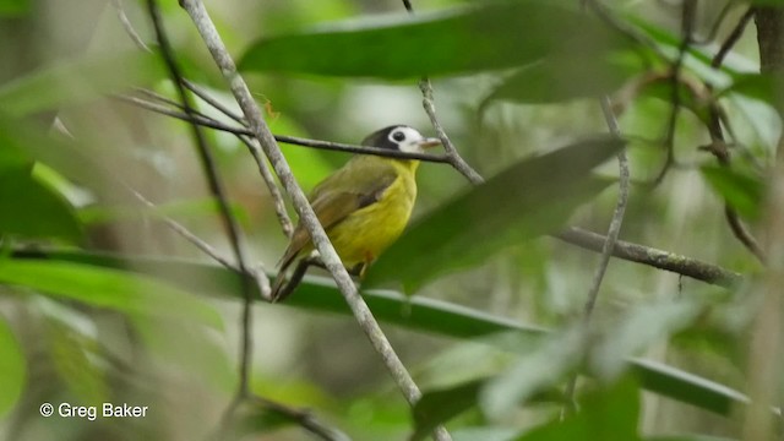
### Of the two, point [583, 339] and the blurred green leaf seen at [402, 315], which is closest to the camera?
point [583, 339]

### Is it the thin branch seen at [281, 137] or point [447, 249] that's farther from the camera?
the thin branch seen at [281, 137]

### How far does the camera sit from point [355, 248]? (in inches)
about 47.3 in

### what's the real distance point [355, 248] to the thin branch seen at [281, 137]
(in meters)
about 0.439 m

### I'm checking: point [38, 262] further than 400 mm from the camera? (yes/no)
yes

